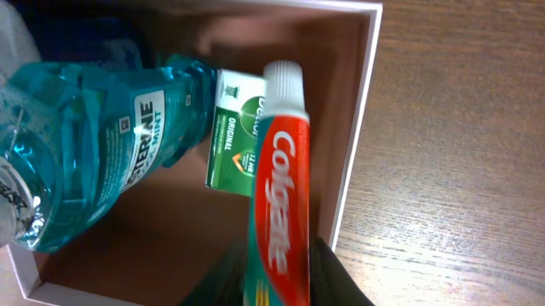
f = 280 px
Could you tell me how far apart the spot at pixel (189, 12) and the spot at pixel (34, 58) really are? 4.2 inches
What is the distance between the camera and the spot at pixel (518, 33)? 6.7 inches
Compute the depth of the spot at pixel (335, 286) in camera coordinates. 2.4 inches
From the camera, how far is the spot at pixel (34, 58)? 4.6 inches
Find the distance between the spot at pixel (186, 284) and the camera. 8.3 inches
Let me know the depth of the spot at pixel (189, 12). 7.6 inches
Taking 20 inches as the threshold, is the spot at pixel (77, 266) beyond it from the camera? Nope
